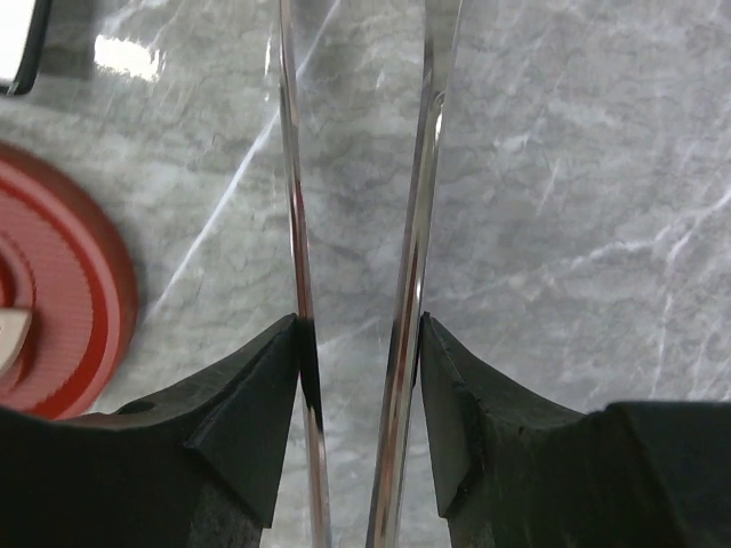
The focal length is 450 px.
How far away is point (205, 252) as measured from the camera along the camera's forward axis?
177 millimetres

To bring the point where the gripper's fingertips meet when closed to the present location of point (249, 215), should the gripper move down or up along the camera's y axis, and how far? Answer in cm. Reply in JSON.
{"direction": "up", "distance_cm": 4.1}

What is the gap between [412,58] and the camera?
0.577 ft

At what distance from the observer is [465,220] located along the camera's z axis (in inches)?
8.03

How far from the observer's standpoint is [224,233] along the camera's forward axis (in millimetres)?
176

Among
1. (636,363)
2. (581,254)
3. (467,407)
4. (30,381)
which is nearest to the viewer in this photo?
(467,407)

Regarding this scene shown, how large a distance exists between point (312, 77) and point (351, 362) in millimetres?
123

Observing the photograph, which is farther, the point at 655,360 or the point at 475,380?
the point at 655,360

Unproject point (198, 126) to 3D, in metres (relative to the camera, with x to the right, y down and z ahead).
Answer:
(-0.064, -0.053, 0.162)

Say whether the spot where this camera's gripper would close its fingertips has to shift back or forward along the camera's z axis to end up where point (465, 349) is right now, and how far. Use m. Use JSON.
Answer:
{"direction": "back", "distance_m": 0.039}

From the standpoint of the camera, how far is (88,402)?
6.42 inches

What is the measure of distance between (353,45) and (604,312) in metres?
0.188

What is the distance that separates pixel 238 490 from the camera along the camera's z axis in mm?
83

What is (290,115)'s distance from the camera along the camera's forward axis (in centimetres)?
17.0

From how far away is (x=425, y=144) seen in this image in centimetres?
18.8

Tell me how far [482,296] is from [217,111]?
0.466 ft

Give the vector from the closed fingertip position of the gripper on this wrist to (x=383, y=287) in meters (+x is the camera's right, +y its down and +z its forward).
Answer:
(0.009, -0.011, 0.053)

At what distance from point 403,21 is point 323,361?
0.477 ft

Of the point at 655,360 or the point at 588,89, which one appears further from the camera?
the point at 655,360

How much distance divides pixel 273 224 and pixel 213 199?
0.025 m

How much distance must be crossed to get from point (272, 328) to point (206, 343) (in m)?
0.071

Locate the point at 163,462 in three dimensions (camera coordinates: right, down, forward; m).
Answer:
(-0.026, 0.024, 0.055)

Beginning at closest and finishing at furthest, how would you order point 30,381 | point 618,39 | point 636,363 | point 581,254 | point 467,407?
point 467,407, point 30,381, point 618,39, point 581,254, point 636,363

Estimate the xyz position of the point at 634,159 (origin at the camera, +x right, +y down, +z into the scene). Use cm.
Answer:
(12.8, -5.5, 22.0)

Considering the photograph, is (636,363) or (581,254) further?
(636,363)

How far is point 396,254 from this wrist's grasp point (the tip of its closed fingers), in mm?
59

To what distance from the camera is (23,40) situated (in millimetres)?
122
